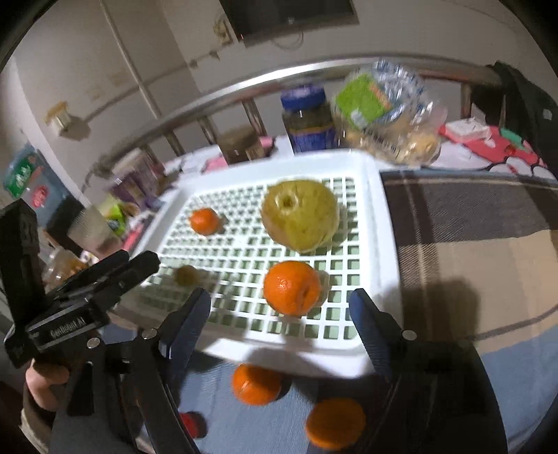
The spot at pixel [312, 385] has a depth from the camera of 5.3 inches.
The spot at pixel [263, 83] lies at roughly 15.5 inches from the camera.
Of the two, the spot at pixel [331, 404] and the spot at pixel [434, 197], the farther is the spot at pixel [434, 197].
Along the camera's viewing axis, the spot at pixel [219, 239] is 10.3 inches out.
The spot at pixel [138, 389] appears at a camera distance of 1.7 inches.
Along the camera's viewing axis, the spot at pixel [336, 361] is 4.5 inches out.
